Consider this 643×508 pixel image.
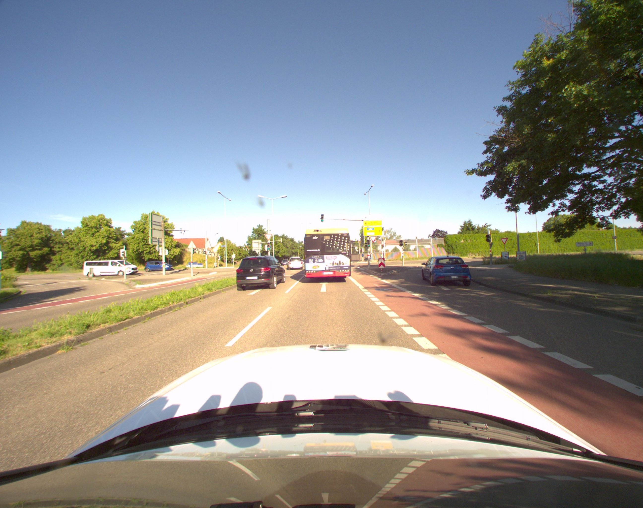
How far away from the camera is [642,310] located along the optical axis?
5579mm

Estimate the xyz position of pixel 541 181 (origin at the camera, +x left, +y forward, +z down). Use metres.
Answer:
(-9.97, 11.14, -3.24)

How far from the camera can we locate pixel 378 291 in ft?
33.3

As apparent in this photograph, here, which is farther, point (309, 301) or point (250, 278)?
point (250, 278)

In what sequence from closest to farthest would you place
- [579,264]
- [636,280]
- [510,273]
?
[636,280], [579,264], [510,273]

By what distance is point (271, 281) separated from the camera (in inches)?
448

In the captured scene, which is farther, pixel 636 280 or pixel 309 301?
pixel 636 280

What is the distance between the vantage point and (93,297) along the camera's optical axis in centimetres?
1252

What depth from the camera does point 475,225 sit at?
69156 millimetres

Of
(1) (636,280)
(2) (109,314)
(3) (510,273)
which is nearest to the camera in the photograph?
(2) (109,314)

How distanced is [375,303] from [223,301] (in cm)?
556

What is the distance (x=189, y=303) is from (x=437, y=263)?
417 inches

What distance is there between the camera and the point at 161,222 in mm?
27880

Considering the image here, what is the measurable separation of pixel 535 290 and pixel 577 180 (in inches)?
324

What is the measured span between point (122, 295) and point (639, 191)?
2504 cm

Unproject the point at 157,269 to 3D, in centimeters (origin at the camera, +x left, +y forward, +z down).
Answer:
(2537, 3619, 247)

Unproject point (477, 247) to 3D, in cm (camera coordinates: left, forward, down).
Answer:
(-3776, 5976, -126)

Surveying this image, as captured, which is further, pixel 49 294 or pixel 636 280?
pixel 49 294

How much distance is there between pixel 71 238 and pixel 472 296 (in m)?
69.4

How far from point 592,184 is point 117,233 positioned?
83.6 m

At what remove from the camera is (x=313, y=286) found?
39.7 feet

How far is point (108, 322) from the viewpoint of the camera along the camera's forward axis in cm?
585

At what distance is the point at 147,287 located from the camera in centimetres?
1647
